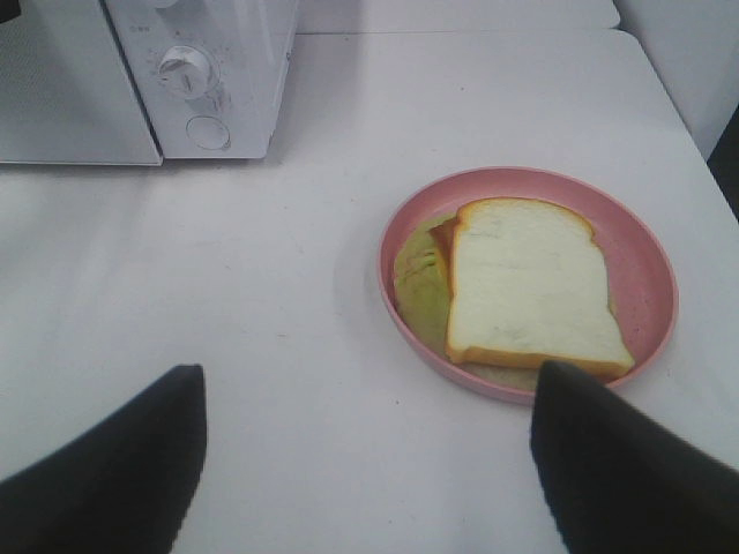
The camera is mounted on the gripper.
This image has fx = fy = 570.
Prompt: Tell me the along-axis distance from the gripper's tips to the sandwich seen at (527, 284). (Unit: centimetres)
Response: 24.3 cm

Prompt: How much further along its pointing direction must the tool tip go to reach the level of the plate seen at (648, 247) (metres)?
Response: 0.300 m

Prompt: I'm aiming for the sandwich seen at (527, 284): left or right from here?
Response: right

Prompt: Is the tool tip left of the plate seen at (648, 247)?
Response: yes

